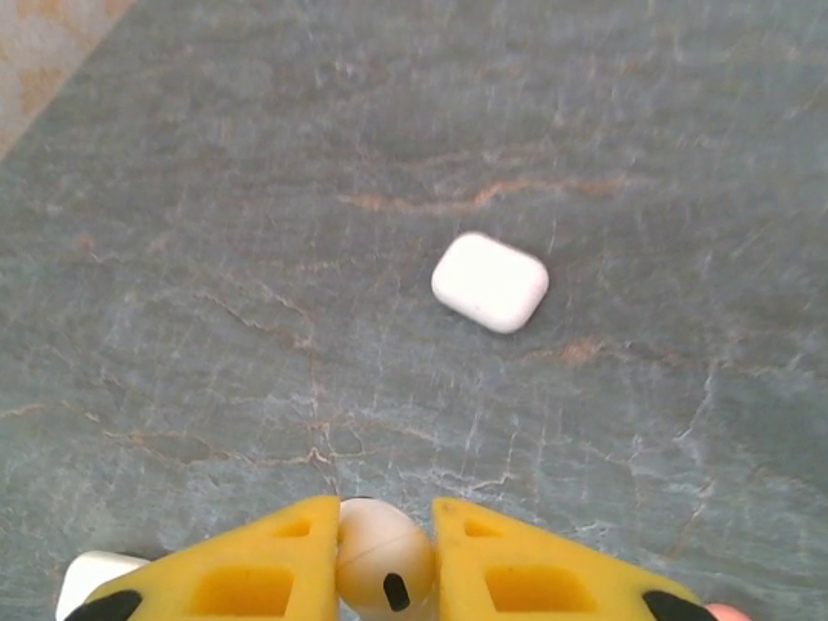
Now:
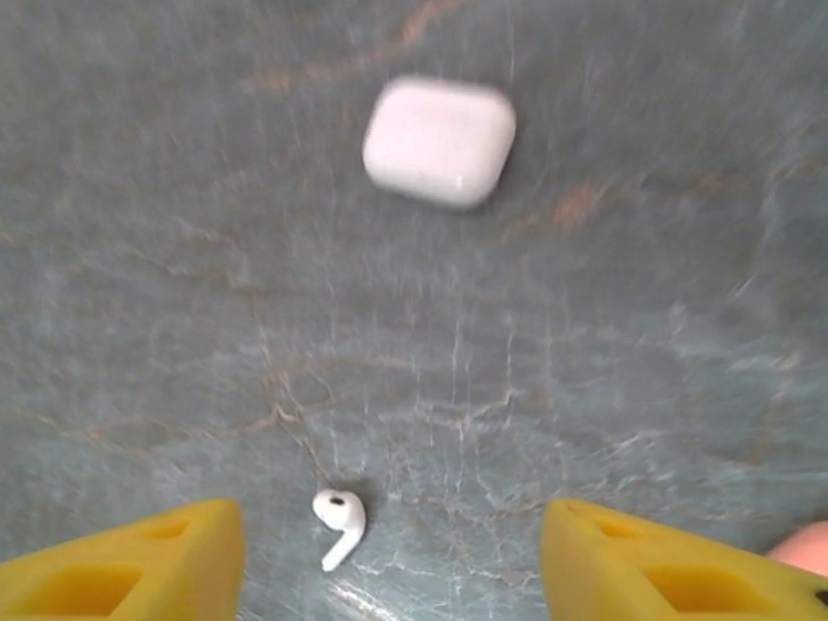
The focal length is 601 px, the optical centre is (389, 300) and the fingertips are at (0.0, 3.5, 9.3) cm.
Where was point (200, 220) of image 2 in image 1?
[280, 288]
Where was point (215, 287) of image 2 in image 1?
[281, 344]
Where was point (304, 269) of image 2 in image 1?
[361, 347]
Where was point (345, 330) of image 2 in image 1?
[385, 401]
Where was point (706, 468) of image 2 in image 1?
[639, 556]
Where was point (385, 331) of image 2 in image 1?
[418, 409]
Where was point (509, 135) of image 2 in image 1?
[542, 292]
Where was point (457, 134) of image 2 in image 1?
[505, 280]
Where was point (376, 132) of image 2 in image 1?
[444, 263]
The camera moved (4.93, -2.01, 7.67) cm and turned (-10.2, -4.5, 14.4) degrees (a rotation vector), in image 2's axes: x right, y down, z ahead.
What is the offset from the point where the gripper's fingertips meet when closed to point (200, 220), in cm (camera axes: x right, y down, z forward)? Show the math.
Same point in image 1: (280, 288)
Lens distortion: small
Corrected for the turn = (280, 288) rotated by (10.2, 4.5, -14.4) degrees = (313, 203)
Shift in x = 313 - 200 = 113 px
Pixels from centre = 313 - 389 = -76 px
Depth = (focal length * move right - pixels from centre * move ahead) / shift = (601 * 4.93 - (-76) * 7.67) / 113 = (2962.93 - (-582.92)) / 113 = 3545.85 / 113 = 31.4 cm
Right of the camera = (x - centre x) * depth / focal length = (200 - 389) * 31.4 / 601 = -9.9 cm
Down from the camera = (y - centre y) * depth / focal length = (220 - 300) * 31.4 / 601 = -4.2 cm
Offset = (right, down, depth) - fingertips = (-9.9, -4.2, 31.4) - (0.0, 3.5, 9.3) = (-9.9, -7.7, 22.1) cm
If I closed now, would that point be between the fingertips? no
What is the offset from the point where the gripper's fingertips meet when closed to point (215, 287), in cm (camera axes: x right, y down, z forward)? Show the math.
Same point in image 1: (281, 344)
Lens distortion: small
Corrected for the turn = (281, 344) rotated by (10.2, 4.5, -14.4) degrees = (330, 257)
Shift in x = 330 - 215 = 115 px
Pixels from centre = 330 - 389 = -59 px
Depth = (focal length * move right - pixels from centre * move ahead) / shift = (601 * 4.93 - (-59) * 7.67) / 115 = (2962.93 - (-452.53)) / 115 = 3415.46 / 115 = 29.7 cm
Right of the camera = (x - centre x) * depth / focal length = (215 - 389) * 29.7 / 601 = -8.6 cm
Down from the camera = (y - centre y) * depth / focal length = (287 - 300) * 29.7 / 601 = -0.6 cm
Offset = (right, down, depth) - fingertips = (-8.6, -0.6, 29.7) - (0.0, 3.5, 9.3) = (-8.6, -4.1, 20.4) cm
If I closed now, would that point be between the fingertips? no
